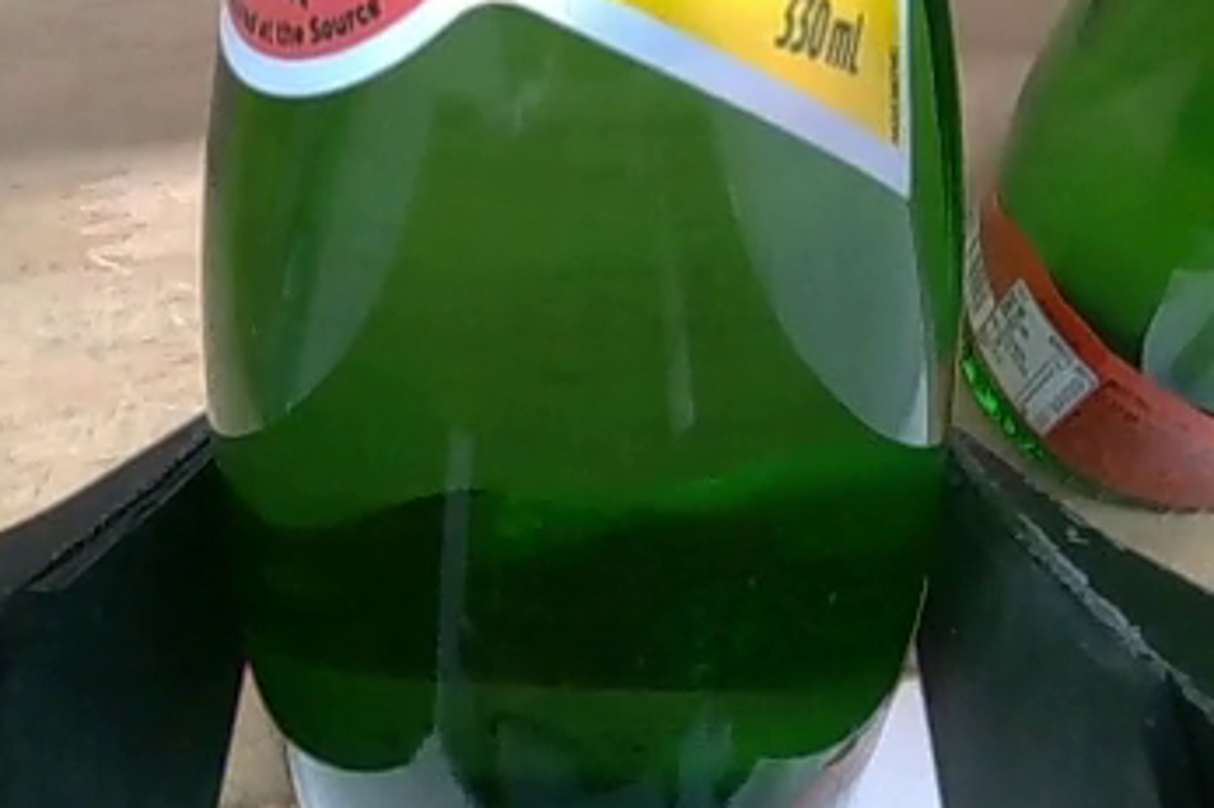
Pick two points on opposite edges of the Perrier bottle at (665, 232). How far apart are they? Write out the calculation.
Actual size: about 5.8 cm
Opposite edges: (204, 232), (956, 232)
Size in pixels = 956 - 204 = 752 px
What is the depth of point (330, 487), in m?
0.106
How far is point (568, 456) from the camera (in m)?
0.100
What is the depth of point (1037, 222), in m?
0.171
